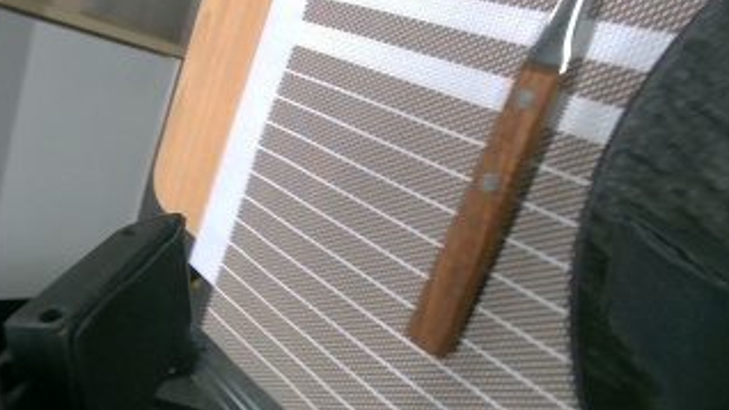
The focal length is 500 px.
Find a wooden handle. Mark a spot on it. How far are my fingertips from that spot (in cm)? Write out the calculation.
Where the fingertips would meet: pixel (389, 241), depth ~ 11.4 cm
Wooden handle: pixel (468, 250), depth ~ 15.9 cm
Ahead = object depth - fingertip depth = 15.9 - 11.4 = 4.5 cm
Right of the fingertips ~ 2.9 cm
Down from the fingertips ~ 0.6 cm
Distance = sqrt(ahead**2 + right**2 + down**2) = sqrt(4.5**2 + 2.9**2 + 0.6**2) = 5.4 cm
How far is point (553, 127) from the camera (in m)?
0.15
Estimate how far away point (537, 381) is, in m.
0.15
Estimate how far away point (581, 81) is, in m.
0.15
